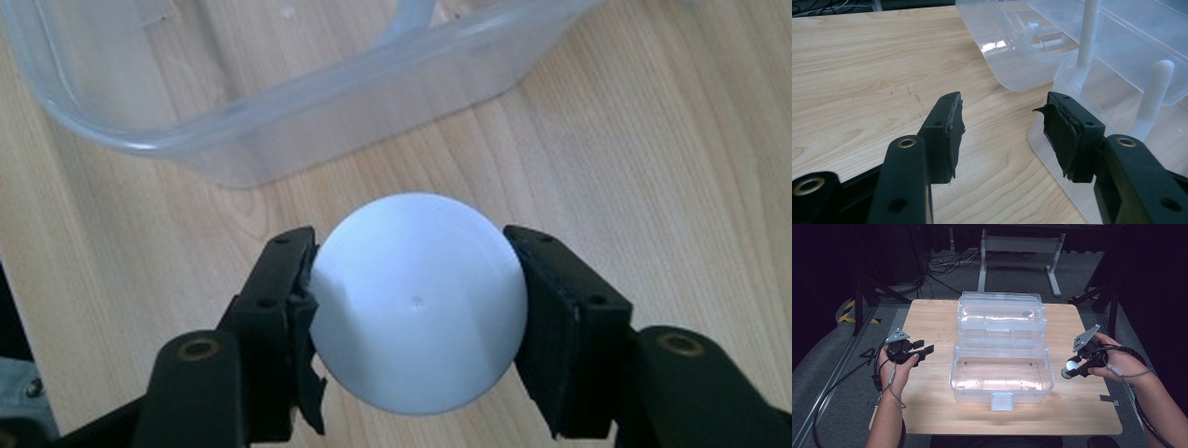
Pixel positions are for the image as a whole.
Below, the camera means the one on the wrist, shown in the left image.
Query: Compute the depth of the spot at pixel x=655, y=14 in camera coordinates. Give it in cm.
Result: Approximately 24.3 cm.
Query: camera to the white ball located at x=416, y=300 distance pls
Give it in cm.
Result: Approximately 8.4 cm.
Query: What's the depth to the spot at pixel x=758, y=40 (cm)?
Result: Approximately 24.5 cm.
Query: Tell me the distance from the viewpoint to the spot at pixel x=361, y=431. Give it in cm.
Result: Approximately 21.5 cm.
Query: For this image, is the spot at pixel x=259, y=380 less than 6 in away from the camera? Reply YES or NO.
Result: YES.
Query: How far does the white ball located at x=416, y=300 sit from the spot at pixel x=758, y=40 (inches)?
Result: Approximately 10.2 in.
